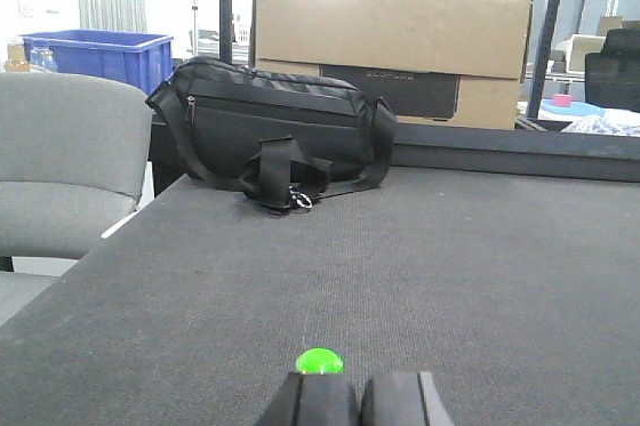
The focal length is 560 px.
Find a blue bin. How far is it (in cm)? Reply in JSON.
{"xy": [100, 54], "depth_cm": 147.1}
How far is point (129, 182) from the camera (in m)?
1.215
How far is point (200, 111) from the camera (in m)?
0.818
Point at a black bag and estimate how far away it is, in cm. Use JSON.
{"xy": [282, 121], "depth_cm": 82.8}
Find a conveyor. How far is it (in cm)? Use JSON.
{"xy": [511, 297], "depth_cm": 52.7}
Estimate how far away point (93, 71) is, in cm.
148.3
